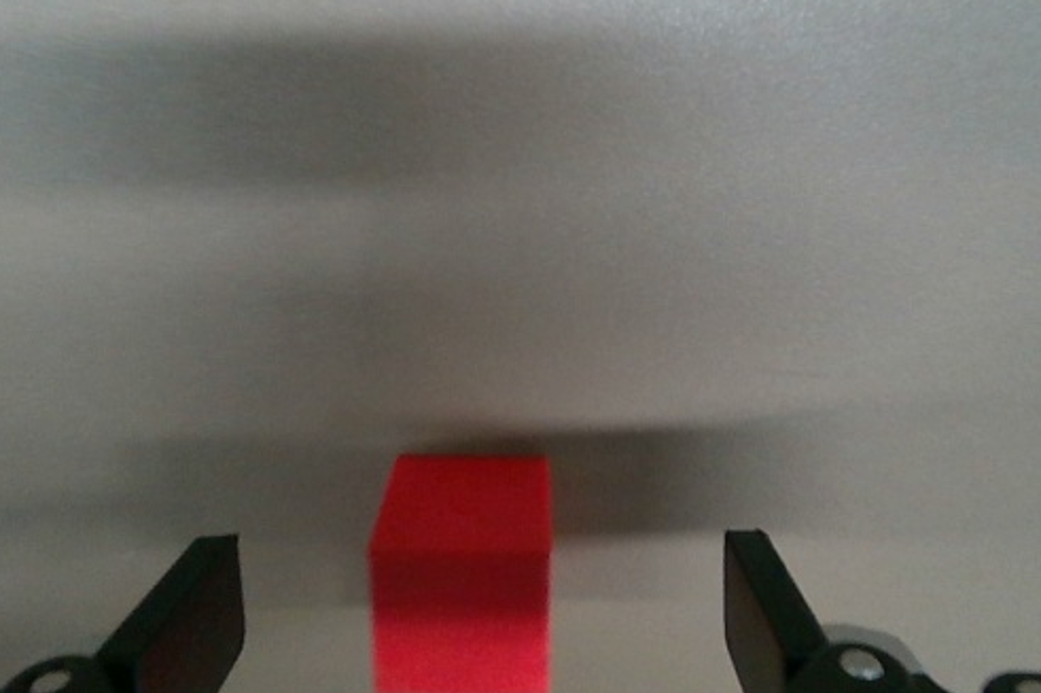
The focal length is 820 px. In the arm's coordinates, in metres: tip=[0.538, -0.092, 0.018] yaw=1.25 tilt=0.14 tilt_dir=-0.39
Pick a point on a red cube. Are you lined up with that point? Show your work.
Red cube: at (459, 554)
Where the gripper would land: (483, 547)
Gap right in the image ≈ -0.003 m
Gap up in the image ≈ 0.005 m
Image right, in the arm's axes = (cos(yaw), sin(yaw)) = (cos(1.25), sin(1.25)) = (0.315, 0.949)
Image up, in the arm's axes = (-sin(yaw), cos(yaw)) = (-0.949, 0.315)
Move = gap right × image right + gap up × image up = -0.003 × (0.315, 0.949) + 0.005 × (-0.949, 0.315) = (-0.006, -0.001) m
Goal = tip + move = (0.538, -0.092) + (-0.006, -0.001) = (0.532, -0.093) m
Length of the move = √((-0.006)² + (-0.001)²) = 0.006 m
Lined up (within 0.02 m)? 0.006 < 0.02, so yes
